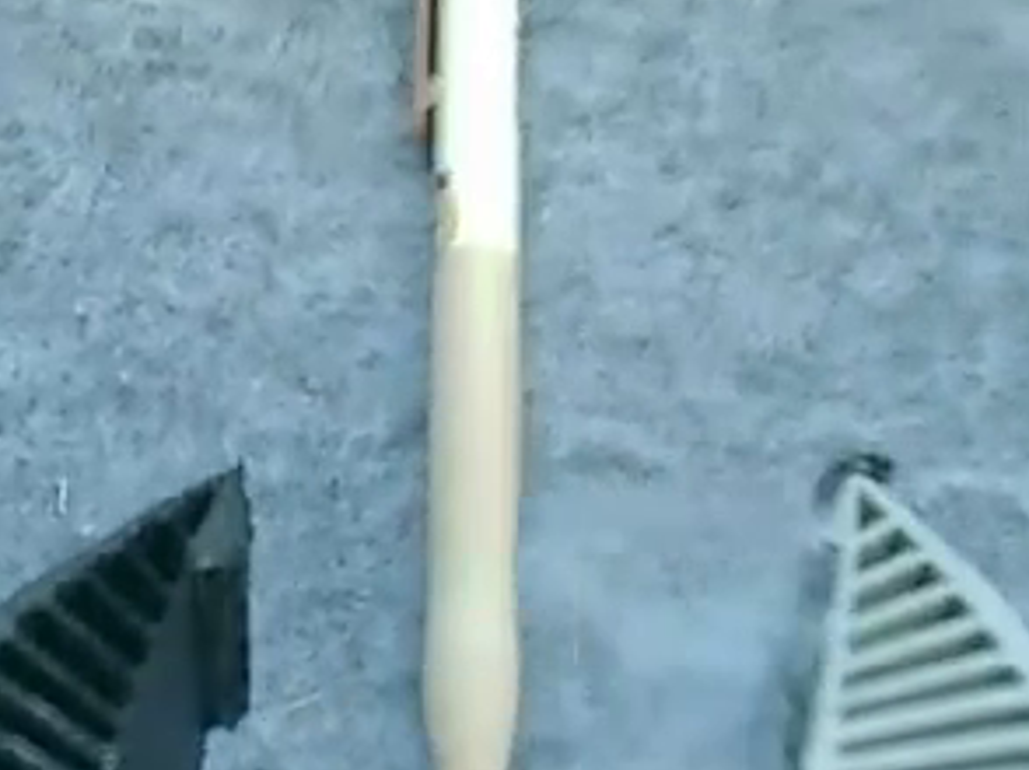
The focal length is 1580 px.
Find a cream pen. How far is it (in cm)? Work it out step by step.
Pixel: (477, 313)
Endpoints: (433, 299), (520, 299)
Size in pixels = 520 - 433 = 87 px
True size: about 1.0 cm
Distance from the camera = focal length * true size / size in pixels = 1580 * 1.0 / 87 = 18.2 cm
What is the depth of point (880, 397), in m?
0.183
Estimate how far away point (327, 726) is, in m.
0.182
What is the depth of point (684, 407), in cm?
18.7
